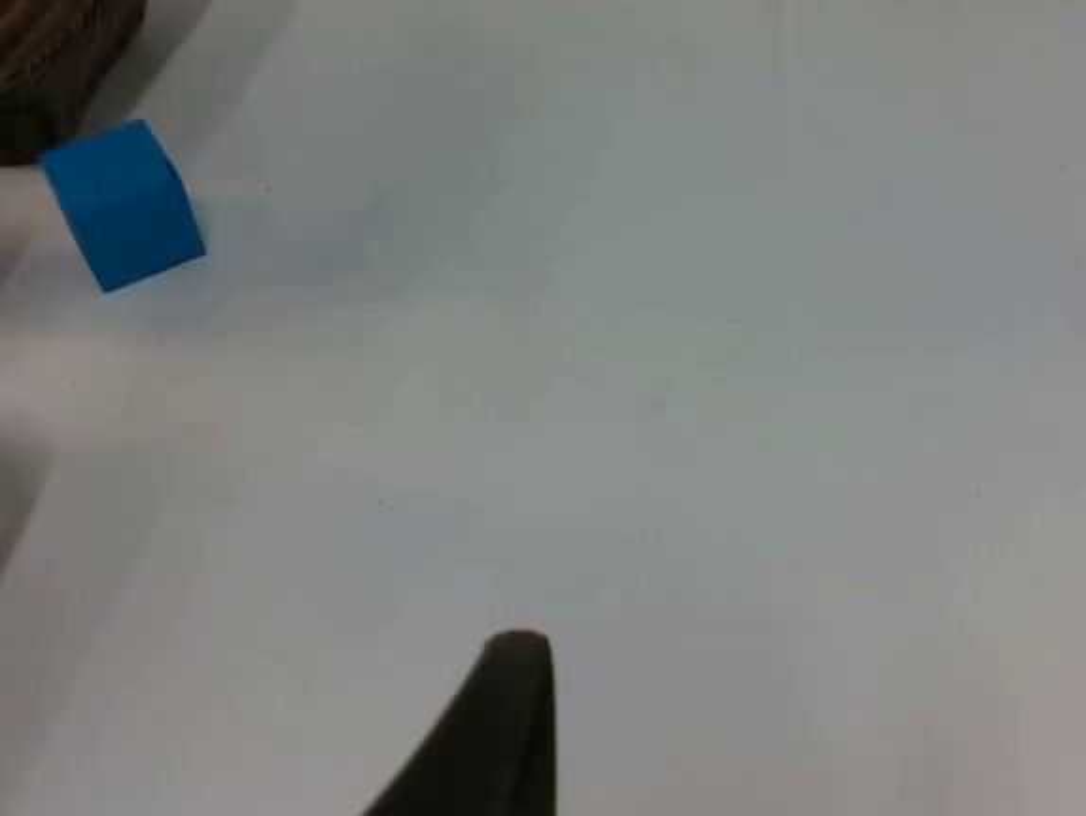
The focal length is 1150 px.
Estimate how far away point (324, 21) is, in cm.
67.7
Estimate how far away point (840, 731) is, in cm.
39.7
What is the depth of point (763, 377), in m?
0.502
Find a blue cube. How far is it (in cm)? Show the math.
Position in the image: (125, 205)
Opposite edges: (96, 134), (152, 275)
Span in the image = √((152 - 96)² + (275 - 134)²) = 152 px
Actual span ≈ 6.7 cm
Distance from the camera = focal length × actual span / span in the image = 1150 × 6.7 / 152 = 50.7 cm
